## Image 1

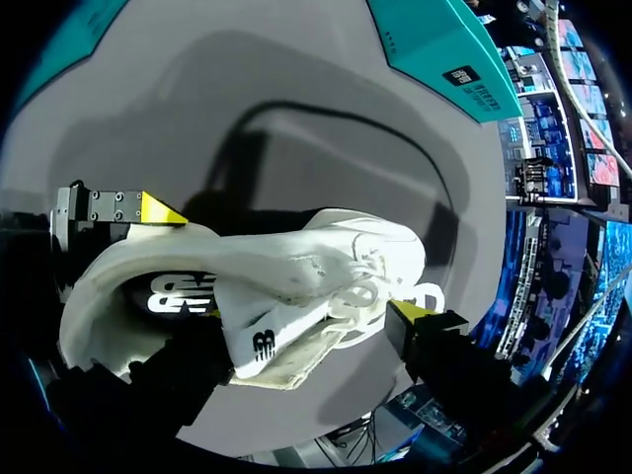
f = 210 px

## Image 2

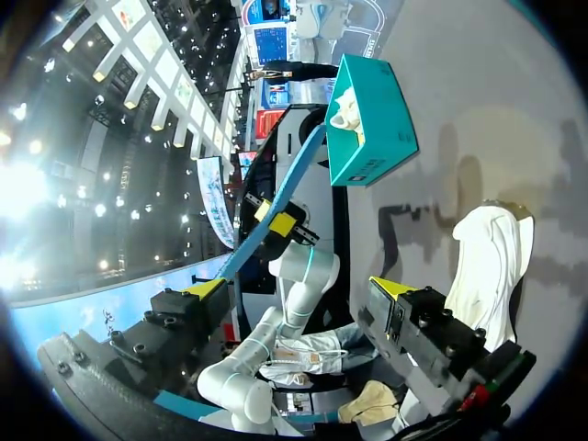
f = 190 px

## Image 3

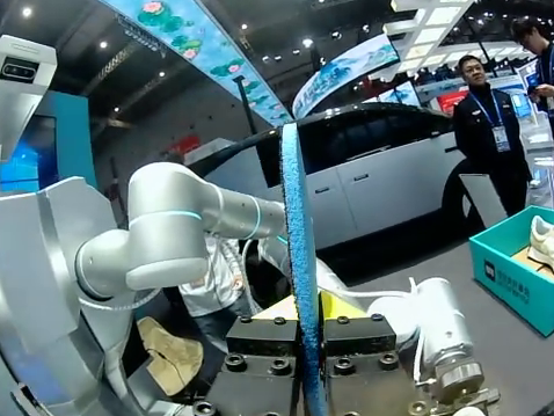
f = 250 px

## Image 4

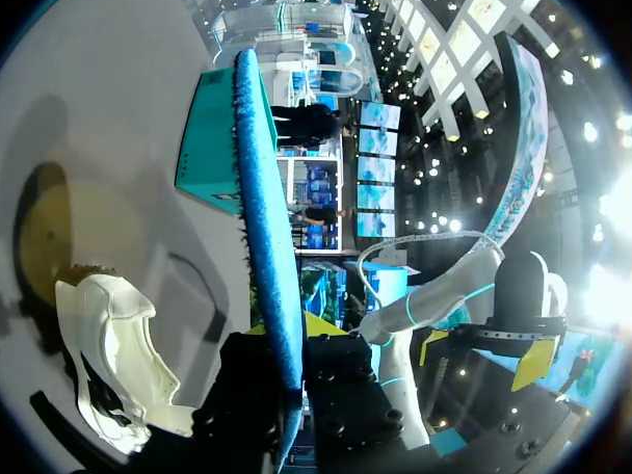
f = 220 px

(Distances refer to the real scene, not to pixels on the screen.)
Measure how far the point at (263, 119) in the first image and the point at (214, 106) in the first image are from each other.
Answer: The straight-line distance between the point at (263, 119) in the first image and the point at (214, 106) in the first image is 0.05 metres.
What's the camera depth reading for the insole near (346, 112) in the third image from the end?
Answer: The camera is separated from the insole near (346, 112) in the third image from the end by 0.57 metres.
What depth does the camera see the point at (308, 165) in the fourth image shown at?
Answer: Along the camera's viewing axis, the point at (308, 165) in the fourth image shown is 6.32 metres out.
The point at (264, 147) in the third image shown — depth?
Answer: The z-distance from the camera to the point at (264, 147) in the third image shown is 2.73 metres.
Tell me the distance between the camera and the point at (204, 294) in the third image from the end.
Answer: The point at (204, 294) in the third image from the end appears at a camera distance of 0.08 metres.
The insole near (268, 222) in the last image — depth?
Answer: Looking through the camera, the insole near (268, 222) in the last image is about 0.05 metres away.
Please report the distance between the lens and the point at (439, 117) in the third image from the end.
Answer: The depth of the point at (439, 117) in the third image from the end is 0.27 metres.
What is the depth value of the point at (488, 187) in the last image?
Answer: Along the camera's viewing axis, the point at (488, 187) in the last image is 3.62 metres out.
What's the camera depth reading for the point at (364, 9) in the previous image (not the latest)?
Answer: Looking through the camera, the point at (364, 9) in the previous image (not the latest) is about 4.18 metres away.
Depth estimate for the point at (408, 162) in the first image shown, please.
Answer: Along the camera's viewing axis, the point at (408, 162) in the first image shown is 0.25 metres out.
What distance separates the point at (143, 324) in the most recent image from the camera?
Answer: Looking through the camera, the point at (143, 324) in the most recent image is about 0.16 metres away.
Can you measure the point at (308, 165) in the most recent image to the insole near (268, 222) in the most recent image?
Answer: Between the point at (308, 165) in the most recent image and the insole near (268, 222) in the most recent image, the distance is 6.62 metres.
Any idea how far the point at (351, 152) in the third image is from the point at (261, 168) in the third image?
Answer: The vector from the point at (351, 152) in the third image to the point at (261, 168) in the third image has a length of 1.02 metres.
